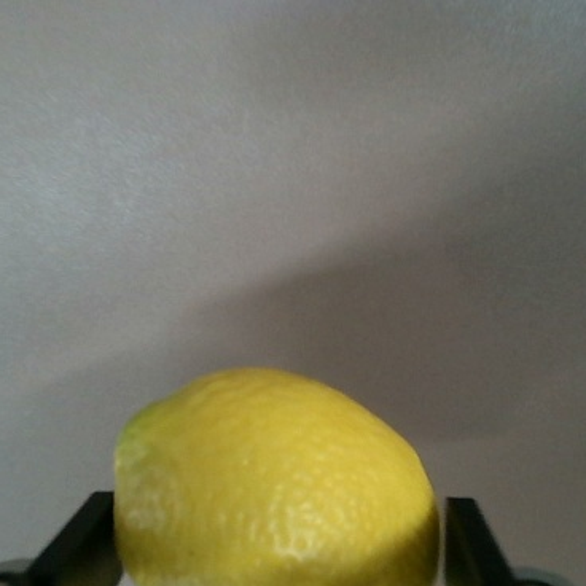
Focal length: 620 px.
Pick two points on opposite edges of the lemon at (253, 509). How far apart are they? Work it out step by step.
Real span ≈ 7.2 cm
Opposite edges: (115, 464), (436, 570)
Span in pixels = √((436 - 115)² + (570 - 464)²) = 338 px
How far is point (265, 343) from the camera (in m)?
0.219
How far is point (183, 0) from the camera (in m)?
0.187
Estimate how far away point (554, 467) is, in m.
0.238
